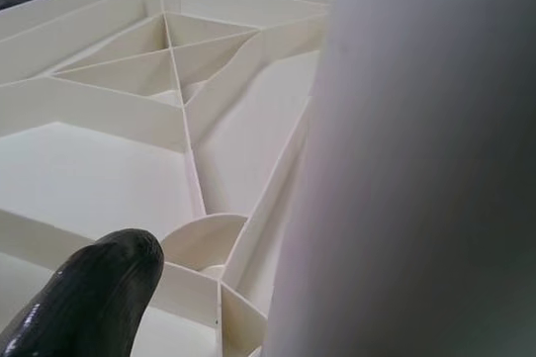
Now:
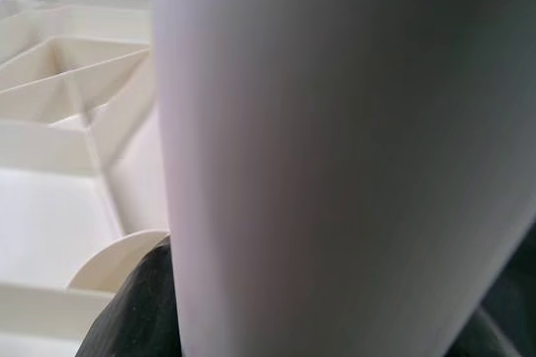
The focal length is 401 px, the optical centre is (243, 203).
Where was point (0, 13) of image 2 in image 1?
out of view
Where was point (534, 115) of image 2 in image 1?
out of view
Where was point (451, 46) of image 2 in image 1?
out of view
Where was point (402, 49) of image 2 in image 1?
out of view
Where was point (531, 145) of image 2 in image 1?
out of view
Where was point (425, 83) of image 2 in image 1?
out of view
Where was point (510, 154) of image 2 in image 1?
out of view
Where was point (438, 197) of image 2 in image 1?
out of view
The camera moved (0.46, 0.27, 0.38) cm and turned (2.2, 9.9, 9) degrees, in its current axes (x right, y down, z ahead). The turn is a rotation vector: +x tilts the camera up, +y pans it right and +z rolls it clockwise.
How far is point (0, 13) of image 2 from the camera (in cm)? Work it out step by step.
Match in image 1: out of view, so can't triangulate
Depth by eye ≈ 40.3 cm
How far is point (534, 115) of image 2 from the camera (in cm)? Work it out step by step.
Match in image 1: out of view, so can't triangulate
Depth by eye ≈ 4.4 cm
